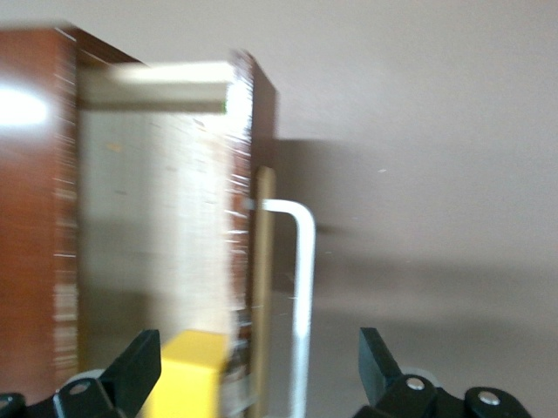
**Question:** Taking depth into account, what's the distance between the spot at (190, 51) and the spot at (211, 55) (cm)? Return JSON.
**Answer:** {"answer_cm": 2.6}

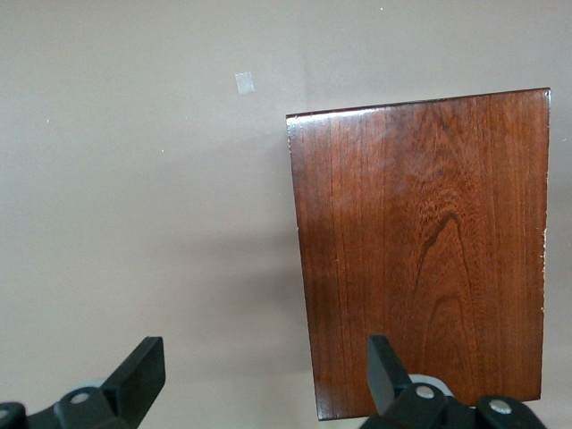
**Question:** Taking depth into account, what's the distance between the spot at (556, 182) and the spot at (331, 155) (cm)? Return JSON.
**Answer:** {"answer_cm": 44.0}

